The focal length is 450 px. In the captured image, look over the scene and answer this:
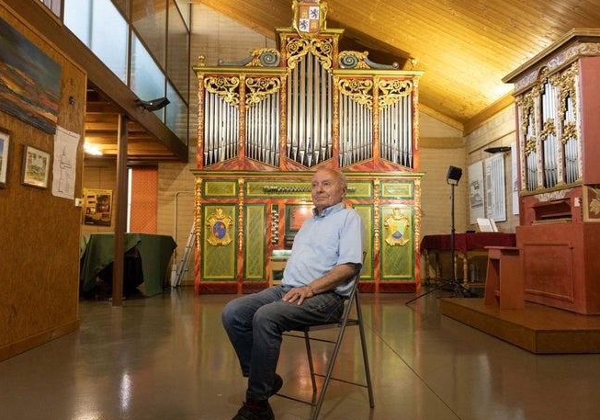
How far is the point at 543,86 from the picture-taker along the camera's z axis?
4.76 meters

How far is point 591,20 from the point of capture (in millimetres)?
4841

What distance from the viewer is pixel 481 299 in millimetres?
4829

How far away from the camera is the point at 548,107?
4671 mm

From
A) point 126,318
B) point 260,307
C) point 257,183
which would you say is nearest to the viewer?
point 260,307

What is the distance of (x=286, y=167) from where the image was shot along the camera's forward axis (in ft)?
24.0

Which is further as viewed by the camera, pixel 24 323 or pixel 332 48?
pixel 332 48

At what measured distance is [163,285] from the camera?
760 cm

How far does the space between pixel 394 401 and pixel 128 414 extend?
47.8 inches

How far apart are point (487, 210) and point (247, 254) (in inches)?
168

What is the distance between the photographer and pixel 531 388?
2332 millimetres

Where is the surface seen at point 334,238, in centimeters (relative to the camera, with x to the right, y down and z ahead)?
(16, 13, 205)

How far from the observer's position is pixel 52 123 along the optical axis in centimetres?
338

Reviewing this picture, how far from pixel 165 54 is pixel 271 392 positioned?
694cm

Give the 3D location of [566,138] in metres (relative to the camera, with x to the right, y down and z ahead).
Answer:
(2.54, -0.68, 4.36)

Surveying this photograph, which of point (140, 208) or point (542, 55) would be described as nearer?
point (542, 55)

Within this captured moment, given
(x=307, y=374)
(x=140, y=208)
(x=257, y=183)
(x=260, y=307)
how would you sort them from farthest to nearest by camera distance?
1. (x=140, y=208)
2. (x=257, y=183)
3. (x=307, y=374)
4. (x=260, y=307)

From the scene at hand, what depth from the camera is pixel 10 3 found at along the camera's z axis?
2949 millimetres

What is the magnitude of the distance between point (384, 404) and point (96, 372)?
167 centimetres

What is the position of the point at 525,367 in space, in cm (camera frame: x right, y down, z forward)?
(137, 96, 276)

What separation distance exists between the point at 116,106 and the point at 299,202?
3167 millimetres

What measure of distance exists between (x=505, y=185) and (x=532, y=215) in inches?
99.5

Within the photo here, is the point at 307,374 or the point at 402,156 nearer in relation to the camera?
the point at 307,374
